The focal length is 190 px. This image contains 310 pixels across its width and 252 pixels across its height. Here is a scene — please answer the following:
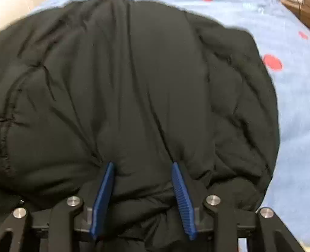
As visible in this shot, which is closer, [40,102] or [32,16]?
[40,102]

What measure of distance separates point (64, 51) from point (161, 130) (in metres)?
0.101

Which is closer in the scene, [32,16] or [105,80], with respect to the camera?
[105,80]

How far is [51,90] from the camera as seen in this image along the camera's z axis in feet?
0.400

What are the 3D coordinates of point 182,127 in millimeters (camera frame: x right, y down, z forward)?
(18, 1, 122)

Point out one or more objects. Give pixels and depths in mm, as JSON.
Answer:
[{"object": "jacket", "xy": [130, 82], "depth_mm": 129}]

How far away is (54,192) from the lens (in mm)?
110

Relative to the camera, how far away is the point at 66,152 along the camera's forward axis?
11.3 cm

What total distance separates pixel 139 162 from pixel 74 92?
2.65 inches

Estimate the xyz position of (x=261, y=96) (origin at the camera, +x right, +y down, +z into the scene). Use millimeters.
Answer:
(93, -24, 141)

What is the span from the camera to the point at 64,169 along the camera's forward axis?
11.1cm

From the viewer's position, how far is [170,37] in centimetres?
14.5

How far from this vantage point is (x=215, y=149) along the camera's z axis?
12.0 cm

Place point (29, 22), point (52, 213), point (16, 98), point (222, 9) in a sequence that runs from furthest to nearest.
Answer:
point (222, 9)
point (29, 22)
point (16, 98)
point (52, 213)

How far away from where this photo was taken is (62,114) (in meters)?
0.118

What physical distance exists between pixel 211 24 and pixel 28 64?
228 millimetres

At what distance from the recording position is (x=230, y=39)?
196 mm

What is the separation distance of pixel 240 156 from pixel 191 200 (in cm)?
5.8
